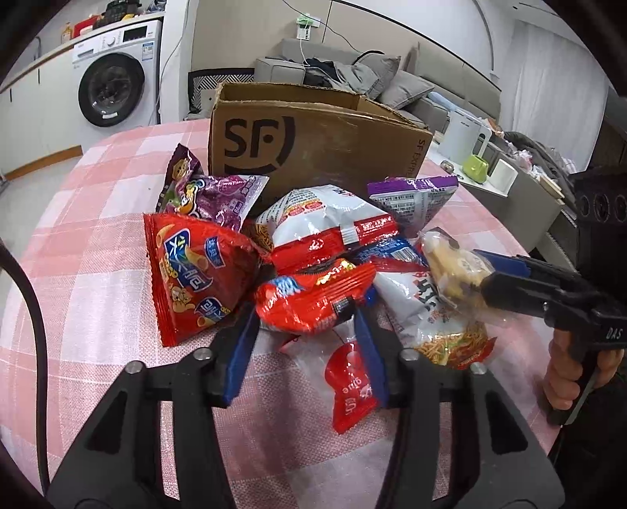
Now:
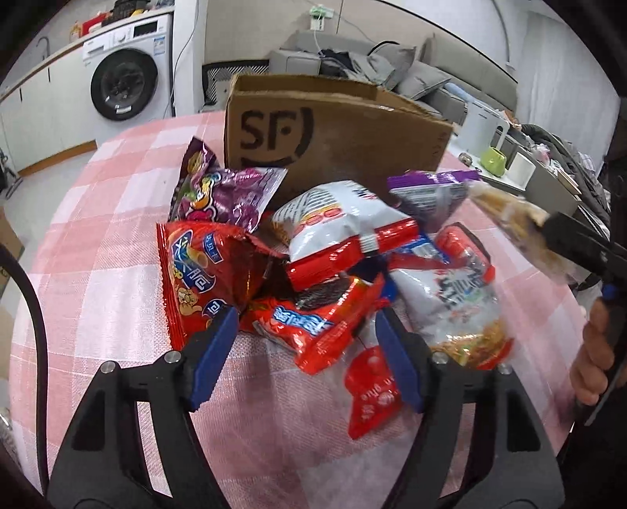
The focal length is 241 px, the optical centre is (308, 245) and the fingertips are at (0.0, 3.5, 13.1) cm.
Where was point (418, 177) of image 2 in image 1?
[397, 183]
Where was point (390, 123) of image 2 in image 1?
[370, 132]
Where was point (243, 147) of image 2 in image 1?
[227, 155]
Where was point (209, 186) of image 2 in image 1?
[193, 192]
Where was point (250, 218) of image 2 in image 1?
[232, 224]
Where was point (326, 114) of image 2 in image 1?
[307, 123]
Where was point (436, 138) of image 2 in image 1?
[416, 145]
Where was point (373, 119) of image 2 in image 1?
[354, 127]
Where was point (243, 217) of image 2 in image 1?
[226, 223]
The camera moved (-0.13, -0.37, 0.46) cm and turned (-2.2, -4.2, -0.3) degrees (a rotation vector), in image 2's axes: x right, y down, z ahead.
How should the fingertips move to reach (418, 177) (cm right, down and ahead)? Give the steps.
Match in image 1: (397, 183)
Lens distortion: too large to triangulate
Depth ~ 20.4 cm
Right of the camera ~ 10.4 cm
Down from the camera ~ -6.4 cm
Offset = (right, down, depth) - fingertips = (10.4, -6.4, 20.4) - (0.0, 3.5, 13.1) = (10.4, -9.9, 7.3) cm
Between the fingers? no
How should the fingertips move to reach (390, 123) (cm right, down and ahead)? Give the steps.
Match in image 1: (370, 132)
Lens distortion: too large to triangulate
Depth ~ 20.6 cm
Right of the camera ~ 8.1 cm
Down from the camera ~ -12.0 cm
Offset = (right, down, depth) - fingertips = (8.1, -12.0, 20.6) - (0.0, 3.5, 13.1) = (8.1, -15.5, 7.5) cm
Between the fingers? no
